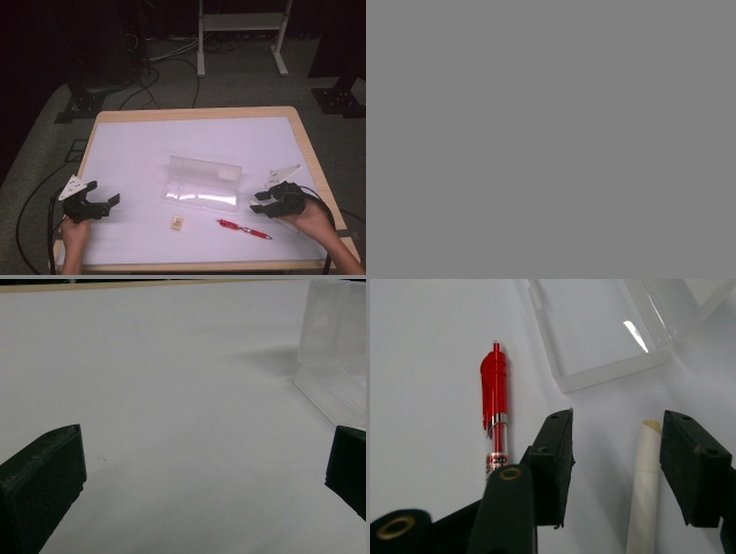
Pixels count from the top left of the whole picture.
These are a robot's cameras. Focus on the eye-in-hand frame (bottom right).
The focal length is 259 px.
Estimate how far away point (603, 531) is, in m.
0.132
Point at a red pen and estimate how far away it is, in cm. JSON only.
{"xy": [495, 403], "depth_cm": 15.2}
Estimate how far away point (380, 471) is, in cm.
15.1
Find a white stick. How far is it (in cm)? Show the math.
Position in the image: (643, 501)
Edge pixels: (633, 485), (659, 488)
Size in pixels = sqrt((659 - 633)**2 + (488 - 485)**2) = 26 px
Actual size ~ 1.3 cm
Distance from the camera = focal length * actual size / size in pixels = 259 * 1.3 / 26 = 12.9 cm
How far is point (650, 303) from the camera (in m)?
0.183
